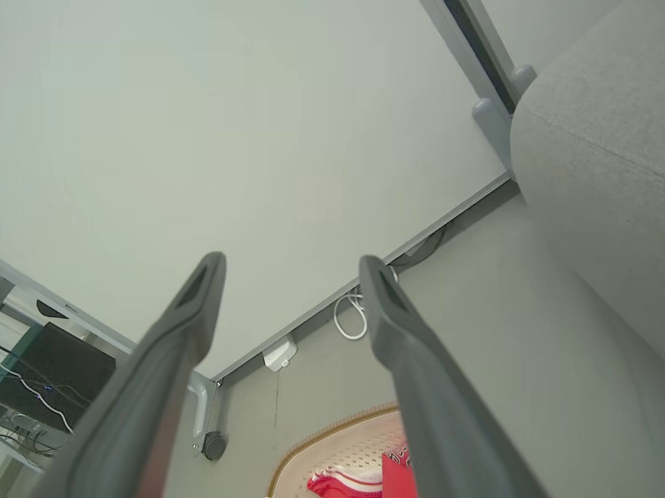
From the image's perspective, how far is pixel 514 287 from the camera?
0.639 metres

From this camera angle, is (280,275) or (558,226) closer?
(558,226)

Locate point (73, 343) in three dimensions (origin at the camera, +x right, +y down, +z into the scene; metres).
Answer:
(-1.422, 0.522, 1.705)

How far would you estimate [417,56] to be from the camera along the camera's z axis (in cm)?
57.8

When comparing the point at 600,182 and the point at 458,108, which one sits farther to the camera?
the point at 458,108

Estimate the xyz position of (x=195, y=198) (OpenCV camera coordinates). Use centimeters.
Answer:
(-27.5, -10.1, 65.8)

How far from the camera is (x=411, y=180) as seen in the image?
2.296ft

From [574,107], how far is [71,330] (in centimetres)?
230.2

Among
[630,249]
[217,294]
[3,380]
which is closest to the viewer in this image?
[217,294]

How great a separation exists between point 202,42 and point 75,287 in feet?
2.019

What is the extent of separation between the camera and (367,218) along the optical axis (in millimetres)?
732

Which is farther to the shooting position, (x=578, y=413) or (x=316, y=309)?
(x=316, y=309)

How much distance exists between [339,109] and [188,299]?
1.924 feet

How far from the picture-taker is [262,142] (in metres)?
0.616

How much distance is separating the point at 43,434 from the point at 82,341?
476 mm

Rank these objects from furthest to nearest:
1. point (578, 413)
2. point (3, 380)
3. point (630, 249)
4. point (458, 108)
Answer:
point (3, 380)
point (458, 108)
point (578, 413)
point (630, 249)

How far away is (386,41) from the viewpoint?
560 mm

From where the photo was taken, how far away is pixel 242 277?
774mm

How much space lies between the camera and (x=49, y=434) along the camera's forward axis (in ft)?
4.874

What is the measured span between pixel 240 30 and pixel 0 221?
0.628m

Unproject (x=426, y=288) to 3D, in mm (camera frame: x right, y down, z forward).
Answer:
(203, 87, 770)

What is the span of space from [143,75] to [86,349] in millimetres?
1854

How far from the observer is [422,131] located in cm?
65.0
